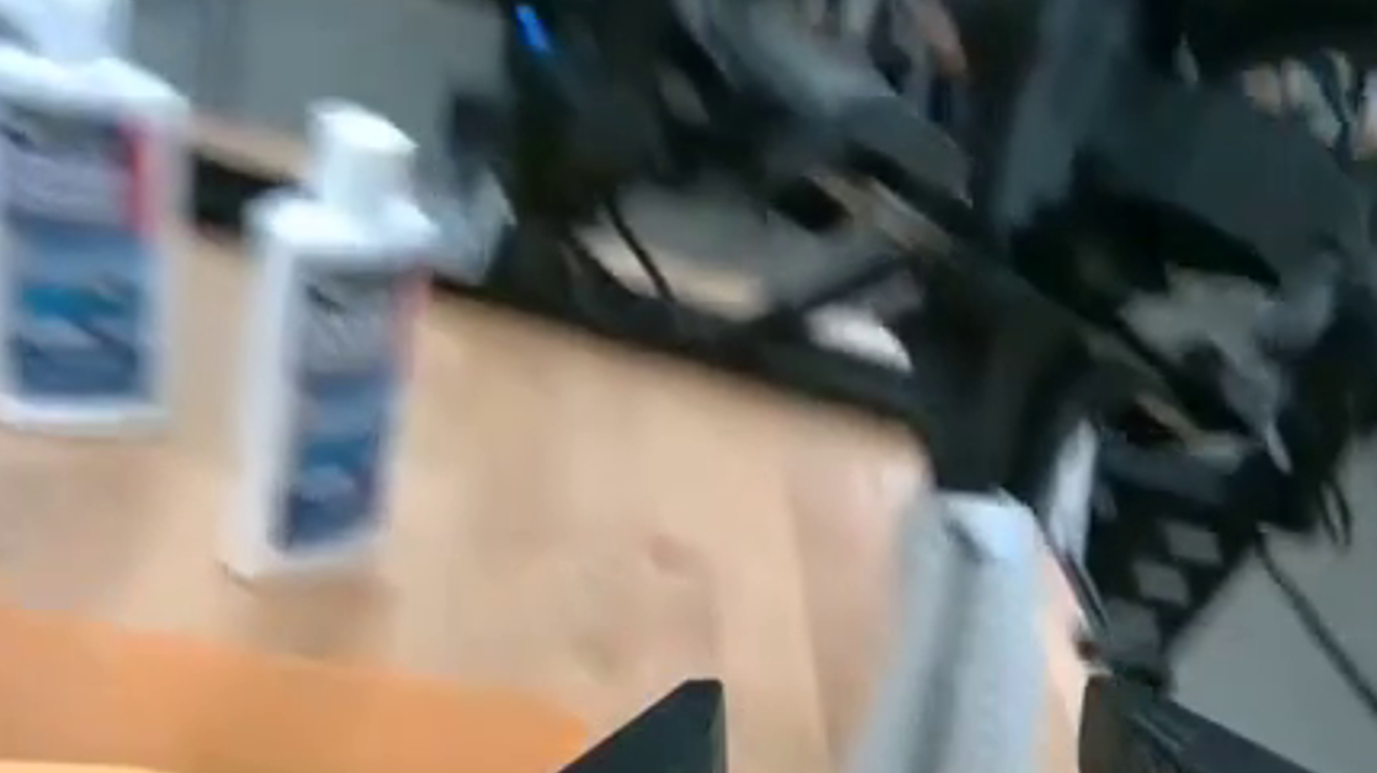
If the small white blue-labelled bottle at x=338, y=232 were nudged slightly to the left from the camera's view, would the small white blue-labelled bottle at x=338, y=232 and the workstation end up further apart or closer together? further apart
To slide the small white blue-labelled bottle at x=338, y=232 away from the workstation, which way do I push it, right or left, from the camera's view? left
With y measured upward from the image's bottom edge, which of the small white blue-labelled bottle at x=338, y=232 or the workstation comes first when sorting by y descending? the small white blue-labelled bottle
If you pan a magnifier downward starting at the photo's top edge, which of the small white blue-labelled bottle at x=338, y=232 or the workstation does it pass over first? the small white blue-labelled bottle
